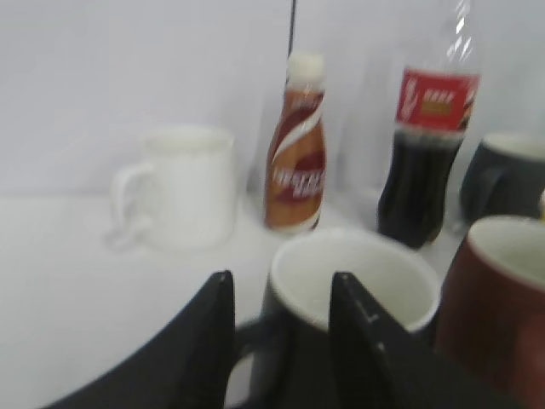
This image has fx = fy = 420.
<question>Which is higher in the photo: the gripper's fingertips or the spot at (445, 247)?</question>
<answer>The spot at (445, 247).</answer>
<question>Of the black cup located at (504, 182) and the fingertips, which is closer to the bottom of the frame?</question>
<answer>The fingertips.</answer>
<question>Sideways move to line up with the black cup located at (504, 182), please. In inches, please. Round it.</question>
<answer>right: 8</answer>
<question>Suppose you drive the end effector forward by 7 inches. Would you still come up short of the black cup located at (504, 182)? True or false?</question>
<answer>True.</answer>
